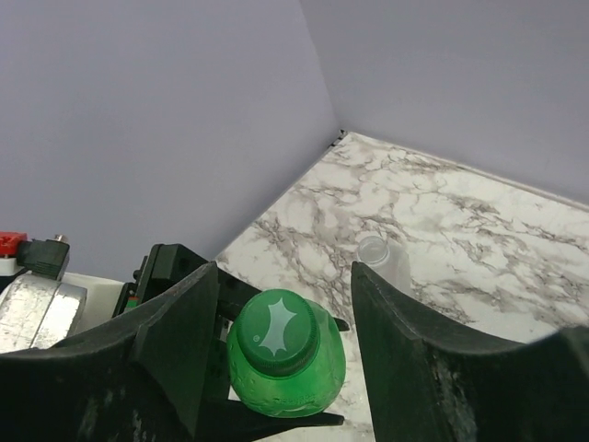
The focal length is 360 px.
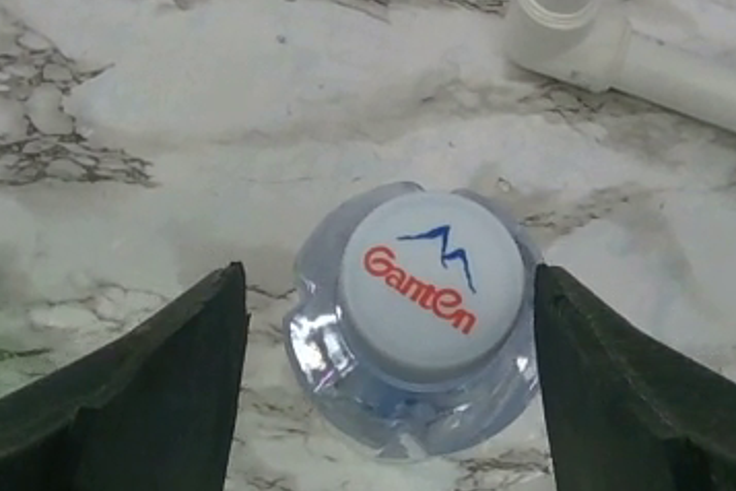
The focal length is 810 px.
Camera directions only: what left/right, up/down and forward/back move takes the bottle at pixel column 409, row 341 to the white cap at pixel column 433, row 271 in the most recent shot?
right: 0.4 centimetres / up: 1.1 centimetres / forward: 0.3 centimetres
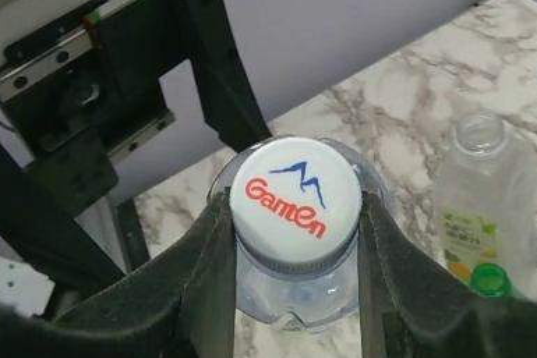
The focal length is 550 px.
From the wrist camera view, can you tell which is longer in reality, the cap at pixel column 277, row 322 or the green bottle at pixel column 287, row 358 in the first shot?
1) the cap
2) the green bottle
2
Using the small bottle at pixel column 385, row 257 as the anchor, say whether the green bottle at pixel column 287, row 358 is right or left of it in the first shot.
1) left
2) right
1
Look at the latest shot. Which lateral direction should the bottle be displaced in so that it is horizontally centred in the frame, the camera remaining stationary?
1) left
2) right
1
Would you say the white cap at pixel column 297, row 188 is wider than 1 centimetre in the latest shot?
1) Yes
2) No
1
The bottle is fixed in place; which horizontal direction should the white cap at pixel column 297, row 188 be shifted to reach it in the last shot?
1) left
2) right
2
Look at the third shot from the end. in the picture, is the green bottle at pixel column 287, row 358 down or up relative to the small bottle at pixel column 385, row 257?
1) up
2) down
2
